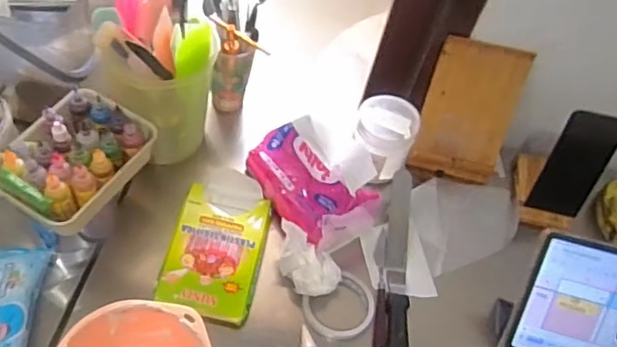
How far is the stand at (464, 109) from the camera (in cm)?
88.5
